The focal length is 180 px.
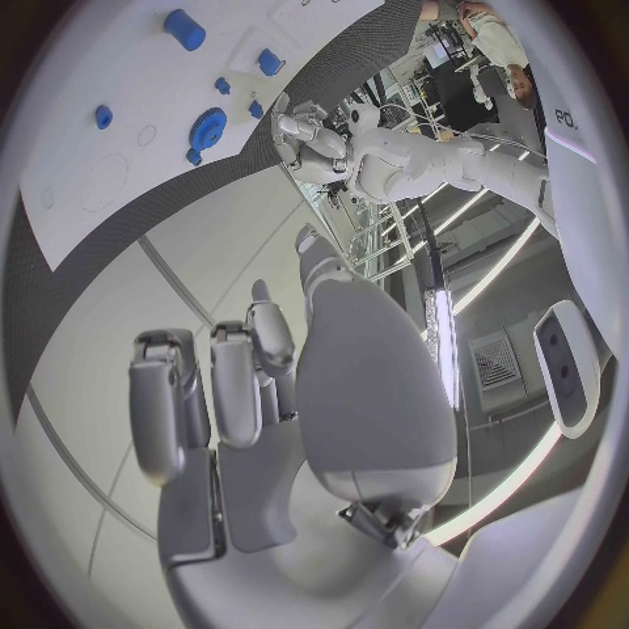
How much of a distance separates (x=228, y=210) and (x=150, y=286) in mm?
619

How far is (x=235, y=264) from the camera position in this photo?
1146 mm

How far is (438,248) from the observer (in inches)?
23.97

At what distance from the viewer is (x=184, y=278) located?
2.874 ft

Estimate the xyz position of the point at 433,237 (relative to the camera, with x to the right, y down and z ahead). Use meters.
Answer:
(0.527, -0.260, 0.616)

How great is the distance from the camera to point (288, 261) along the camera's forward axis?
4.669 ft

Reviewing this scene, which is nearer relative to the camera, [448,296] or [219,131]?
[219,131]

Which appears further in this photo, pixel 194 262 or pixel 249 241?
pixel 249 241

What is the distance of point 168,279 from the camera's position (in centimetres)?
79.2

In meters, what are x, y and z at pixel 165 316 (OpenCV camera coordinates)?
(-0.806, 0.009, 0.813)

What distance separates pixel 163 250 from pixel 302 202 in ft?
3.613

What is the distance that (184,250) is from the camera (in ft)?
2.816

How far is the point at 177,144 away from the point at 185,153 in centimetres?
3.3

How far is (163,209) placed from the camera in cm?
26.0

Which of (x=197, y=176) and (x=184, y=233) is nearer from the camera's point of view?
(x=197, y=176)

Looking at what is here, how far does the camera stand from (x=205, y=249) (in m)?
0.962

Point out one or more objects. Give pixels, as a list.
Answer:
- disc (206, 129)
- peg (182, 26)

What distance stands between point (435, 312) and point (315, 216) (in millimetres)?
1195
